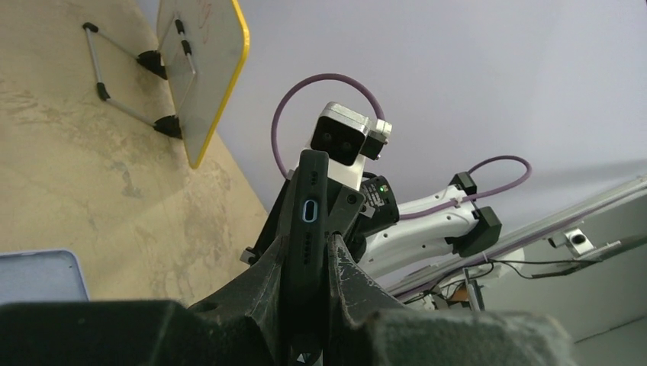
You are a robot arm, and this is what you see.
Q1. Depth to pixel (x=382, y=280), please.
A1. Estimated at 35.0 inches.

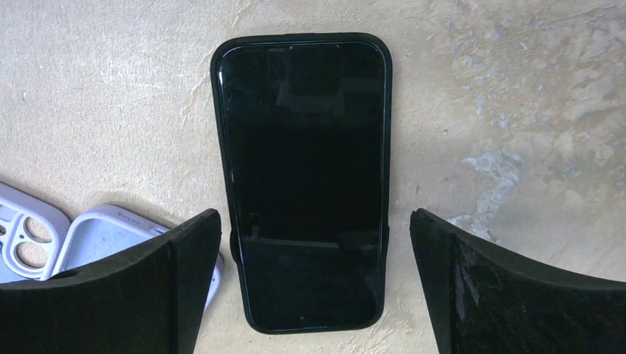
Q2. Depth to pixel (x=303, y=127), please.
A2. Estimated at 5.5 inches.

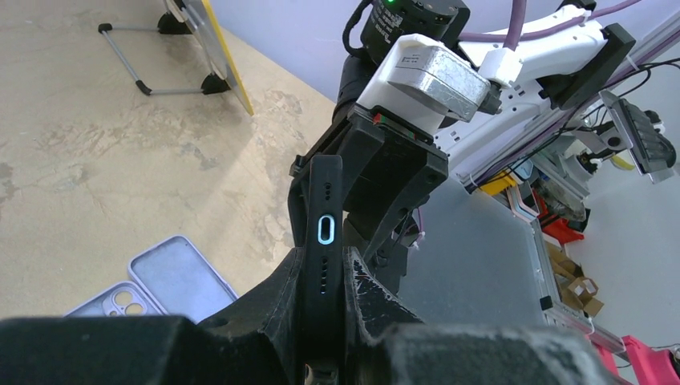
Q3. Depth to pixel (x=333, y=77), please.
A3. Estimated at 31.3 inches.

